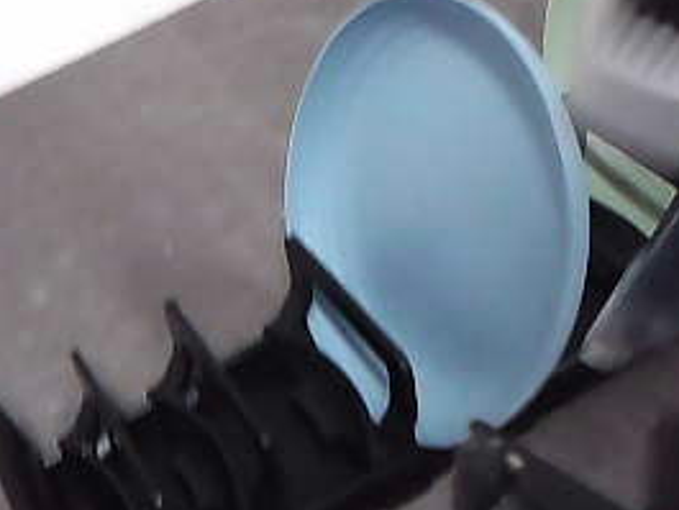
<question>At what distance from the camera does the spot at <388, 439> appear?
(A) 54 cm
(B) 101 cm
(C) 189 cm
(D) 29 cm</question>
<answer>A</answer>
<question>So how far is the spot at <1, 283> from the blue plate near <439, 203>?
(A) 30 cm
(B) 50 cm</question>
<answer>A</answer>
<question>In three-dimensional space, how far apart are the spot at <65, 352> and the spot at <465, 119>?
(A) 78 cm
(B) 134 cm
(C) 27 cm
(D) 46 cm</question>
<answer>C</answer>
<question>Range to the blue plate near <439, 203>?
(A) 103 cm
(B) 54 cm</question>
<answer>B</answer>
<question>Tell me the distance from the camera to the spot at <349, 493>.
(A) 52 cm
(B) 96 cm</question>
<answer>A</answer>
